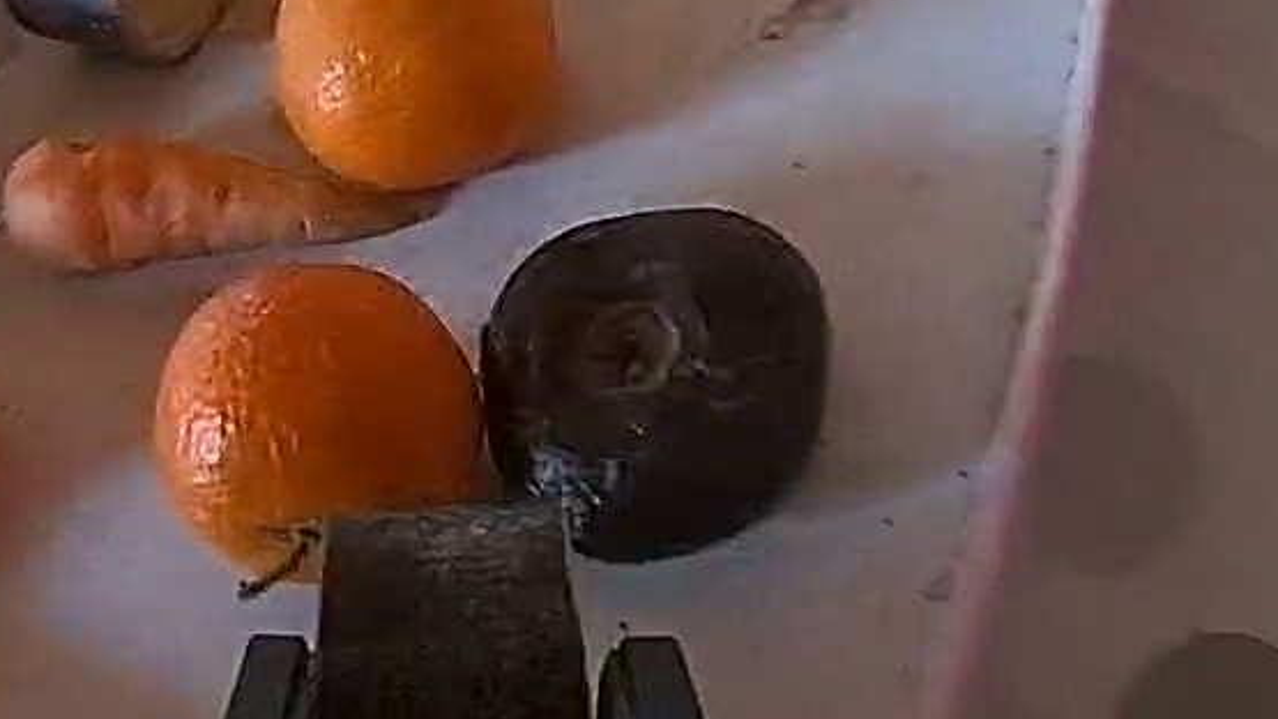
For the orange located at (417, 70) to get to the dark round fruit located at (662, 349), it must be dragged across the image to the right.
Along the image's vertical axis, the orange located at (417, 70) is displaced from the dark round fruit located at (662, 349) in this direction: up.
